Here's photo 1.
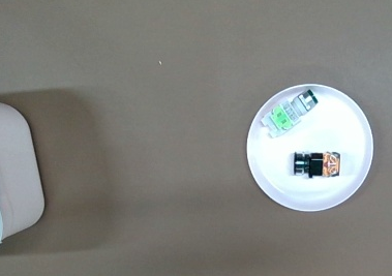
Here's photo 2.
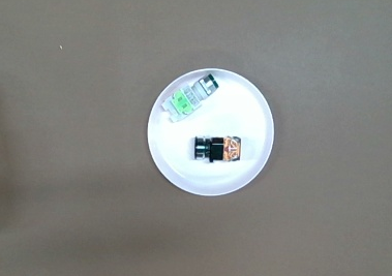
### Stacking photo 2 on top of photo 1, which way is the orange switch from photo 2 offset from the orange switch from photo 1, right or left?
Left.

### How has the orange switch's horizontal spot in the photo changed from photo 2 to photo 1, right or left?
Right.

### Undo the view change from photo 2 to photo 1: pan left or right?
Right.

